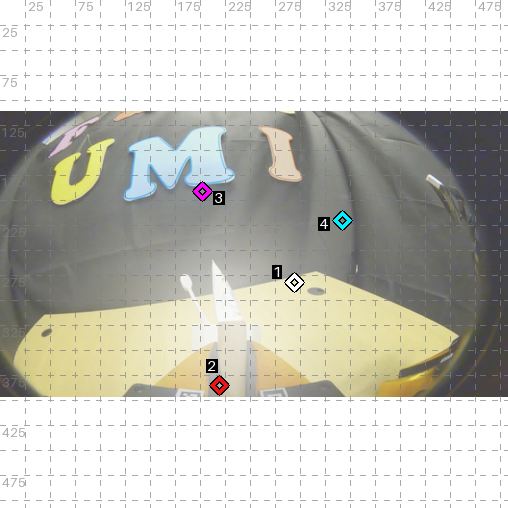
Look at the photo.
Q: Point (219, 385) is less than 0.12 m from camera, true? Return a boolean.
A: True
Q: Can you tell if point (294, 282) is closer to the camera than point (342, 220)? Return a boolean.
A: True
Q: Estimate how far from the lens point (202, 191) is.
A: 0.514 m.
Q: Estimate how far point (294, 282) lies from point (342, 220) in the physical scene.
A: 0.436 m.
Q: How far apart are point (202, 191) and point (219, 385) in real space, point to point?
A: 0.572 m.
